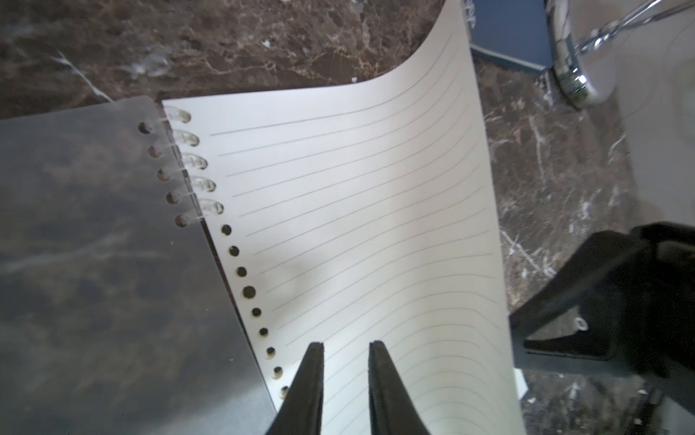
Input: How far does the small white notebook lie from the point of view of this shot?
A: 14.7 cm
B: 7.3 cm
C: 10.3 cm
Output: A: 14.7 cm
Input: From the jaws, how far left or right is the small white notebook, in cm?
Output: right: 0.2 cm
